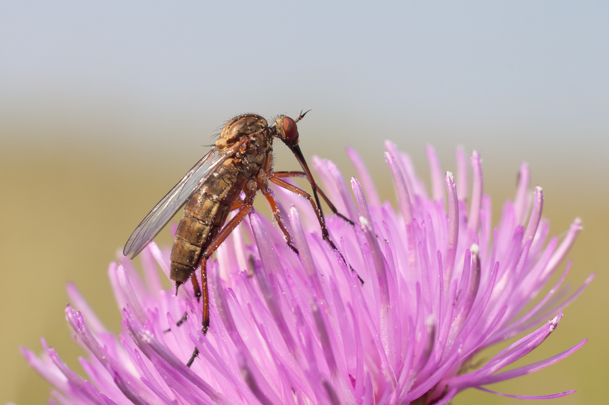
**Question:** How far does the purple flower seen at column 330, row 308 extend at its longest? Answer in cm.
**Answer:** 3.2 centimetres

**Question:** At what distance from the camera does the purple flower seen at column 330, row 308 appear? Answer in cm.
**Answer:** 4.4 centimetres

